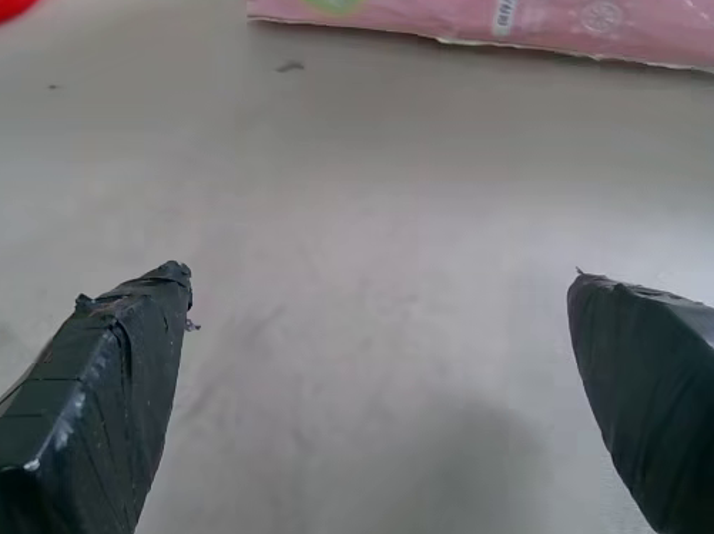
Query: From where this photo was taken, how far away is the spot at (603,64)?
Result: 7.4 inches from the camera.
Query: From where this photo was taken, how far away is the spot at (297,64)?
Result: 7.3 inches from the camera.
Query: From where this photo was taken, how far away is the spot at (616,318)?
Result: 3.4 inches from the camera.
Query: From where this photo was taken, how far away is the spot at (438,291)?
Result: 5.1 inches from the camera.
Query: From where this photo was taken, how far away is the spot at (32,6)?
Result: 8.5 inches from the camera.
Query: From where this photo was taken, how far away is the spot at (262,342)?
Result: 4.7 inches from the camera.
